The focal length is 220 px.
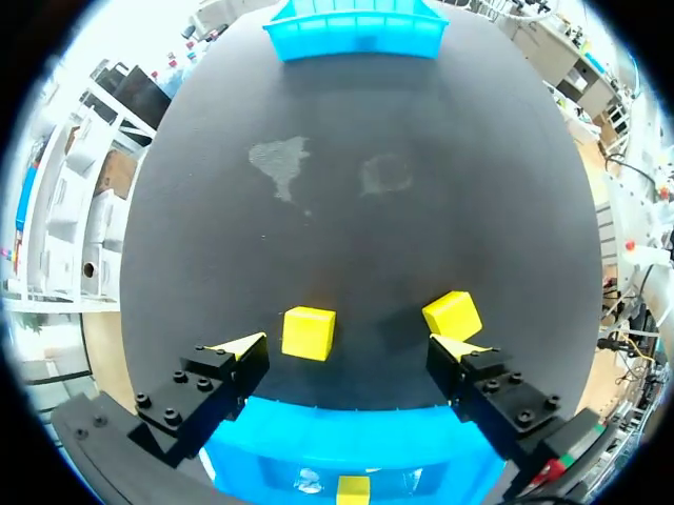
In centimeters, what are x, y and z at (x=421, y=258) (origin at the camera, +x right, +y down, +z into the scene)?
(5.9, 0.1, 16.8)

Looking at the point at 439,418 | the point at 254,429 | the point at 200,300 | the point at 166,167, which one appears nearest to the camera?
the point at 254,429

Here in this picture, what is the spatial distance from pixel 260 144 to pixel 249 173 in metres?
0.034

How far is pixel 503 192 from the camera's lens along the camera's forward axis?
0.170 meters

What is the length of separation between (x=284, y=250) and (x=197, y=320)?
11.6cm

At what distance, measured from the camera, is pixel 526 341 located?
15.0cm

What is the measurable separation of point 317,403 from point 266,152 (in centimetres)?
23.5

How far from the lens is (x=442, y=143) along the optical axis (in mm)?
179

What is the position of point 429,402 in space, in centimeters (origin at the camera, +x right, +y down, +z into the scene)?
(7.1, 12.6, 15.2)

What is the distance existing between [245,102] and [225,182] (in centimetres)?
11.6

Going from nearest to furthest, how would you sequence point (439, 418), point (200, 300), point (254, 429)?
point (254, 429)
point (439, 418)
point (200, 300)

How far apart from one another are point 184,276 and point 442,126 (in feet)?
0.988

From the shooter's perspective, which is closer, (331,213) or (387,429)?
(387,429)

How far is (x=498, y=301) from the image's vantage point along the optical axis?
15.8cm

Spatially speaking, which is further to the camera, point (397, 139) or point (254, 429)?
point (397, 139)

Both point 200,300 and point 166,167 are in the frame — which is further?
point 166,167

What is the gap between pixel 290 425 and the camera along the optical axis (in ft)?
0.402

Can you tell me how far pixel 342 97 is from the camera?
0.192 m

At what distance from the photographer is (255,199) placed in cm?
18.3

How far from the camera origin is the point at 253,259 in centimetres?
17.6

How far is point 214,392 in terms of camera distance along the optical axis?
53 mm

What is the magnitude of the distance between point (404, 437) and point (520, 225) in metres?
0.207

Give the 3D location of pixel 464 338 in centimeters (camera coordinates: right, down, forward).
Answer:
(8.1, 5.6, 13.0)
